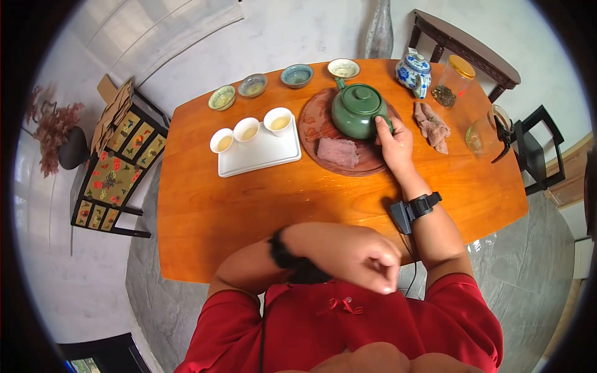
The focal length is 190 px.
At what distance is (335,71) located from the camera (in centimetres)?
45.7

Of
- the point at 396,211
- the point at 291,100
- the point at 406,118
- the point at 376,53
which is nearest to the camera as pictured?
the point at 396,211

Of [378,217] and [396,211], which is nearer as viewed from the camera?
[396,211]

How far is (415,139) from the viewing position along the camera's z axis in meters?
0.406

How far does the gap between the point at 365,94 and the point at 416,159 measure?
0.196 meters

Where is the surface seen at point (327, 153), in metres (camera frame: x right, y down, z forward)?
(0.040, -0.076, 0.371)

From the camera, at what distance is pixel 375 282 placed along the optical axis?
187 mm

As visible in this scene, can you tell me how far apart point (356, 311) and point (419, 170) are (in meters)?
0.326

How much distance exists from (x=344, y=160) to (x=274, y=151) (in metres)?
0.158

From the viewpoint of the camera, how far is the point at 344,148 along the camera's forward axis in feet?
1.236

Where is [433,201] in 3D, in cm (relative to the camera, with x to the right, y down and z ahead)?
(23.4, 1.5, 30.2)

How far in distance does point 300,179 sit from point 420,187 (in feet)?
0.802

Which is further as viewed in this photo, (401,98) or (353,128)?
(401,98)

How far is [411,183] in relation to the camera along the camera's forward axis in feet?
1.032

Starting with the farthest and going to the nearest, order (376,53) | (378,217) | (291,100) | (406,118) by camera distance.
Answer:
(376,53), (291,100), (406,118), (378,217)

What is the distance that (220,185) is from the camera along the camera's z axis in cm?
43.5

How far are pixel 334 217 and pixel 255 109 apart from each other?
366 millimetres

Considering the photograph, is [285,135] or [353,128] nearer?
[353,128]

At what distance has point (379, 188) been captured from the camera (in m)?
0.387

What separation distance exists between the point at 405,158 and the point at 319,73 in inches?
14.38

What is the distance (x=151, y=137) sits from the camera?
0.742 m

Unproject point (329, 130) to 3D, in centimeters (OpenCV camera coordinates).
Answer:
(4.8, -14.0, 41.7)

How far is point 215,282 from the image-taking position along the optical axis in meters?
0.280
